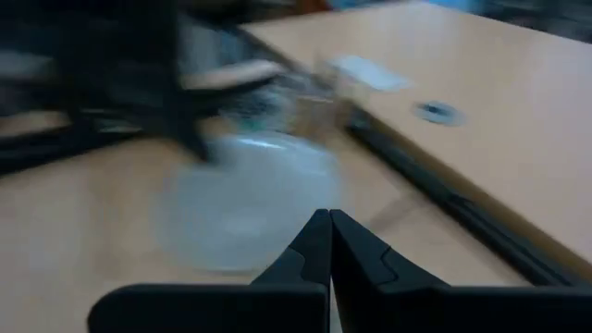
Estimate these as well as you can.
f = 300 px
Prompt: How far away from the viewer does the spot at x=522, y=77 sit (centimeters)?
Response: Somewhere near 63.1 cm.

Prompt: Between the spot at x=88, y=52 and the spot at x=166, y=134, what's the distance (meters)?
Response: 0.044 m or so.

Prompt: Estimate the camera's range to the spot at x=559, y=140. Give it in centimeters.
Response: Estimated at 46.4 cm.

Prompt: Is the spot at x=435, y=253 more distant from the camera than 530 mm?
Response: no

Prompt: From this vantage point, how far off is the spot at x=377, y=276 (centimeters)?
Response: The spot at x=377, y=276 sits about 6.1 cm away.

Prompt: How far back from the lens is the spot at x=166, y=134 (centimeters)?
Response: The spot at x=166, y=134 sits about 13.7 cm away.

